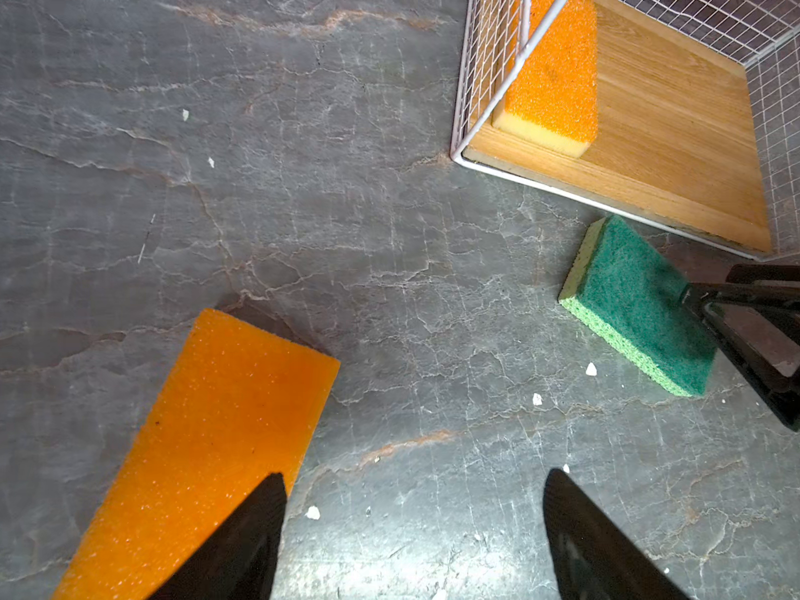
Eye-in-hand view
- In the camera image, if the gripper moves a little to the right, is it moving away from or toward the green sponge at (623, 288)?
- Toward.
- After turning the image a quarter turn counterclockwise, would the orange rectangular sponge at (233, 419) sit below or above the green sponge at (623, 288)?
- Below.
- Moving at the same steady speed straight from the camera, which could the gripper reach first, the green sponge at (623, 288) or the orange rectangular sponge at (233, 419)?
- The orange rectangular sponge.
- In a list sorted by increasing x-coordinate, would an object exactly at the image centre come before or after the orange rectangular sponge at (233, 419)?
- After.
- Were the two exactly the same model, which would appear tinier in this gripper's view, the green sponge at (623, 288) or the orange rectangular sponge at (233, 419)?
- The green sponge.
